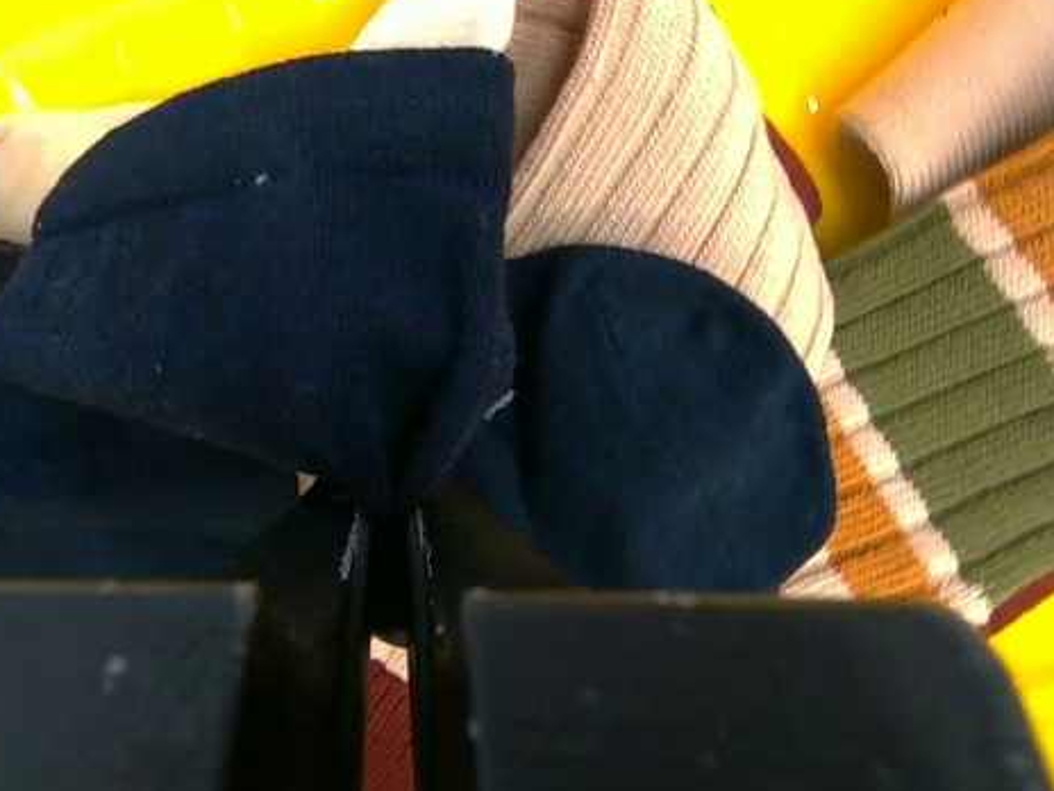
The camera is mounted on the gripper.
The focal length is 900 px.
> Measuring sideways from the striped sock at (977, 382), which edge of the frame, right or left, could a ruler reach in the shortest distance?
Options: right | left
right
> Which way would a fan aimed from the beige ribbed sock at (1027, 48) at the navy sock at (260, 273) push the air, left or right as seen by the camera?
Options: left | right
left
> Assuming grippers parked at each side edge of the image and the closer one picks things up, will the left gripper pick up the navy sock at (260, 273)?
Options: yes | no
yes
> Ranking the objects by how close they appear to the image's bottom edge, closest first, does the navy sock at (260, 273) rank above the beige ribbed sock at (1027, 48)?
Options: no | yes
yes
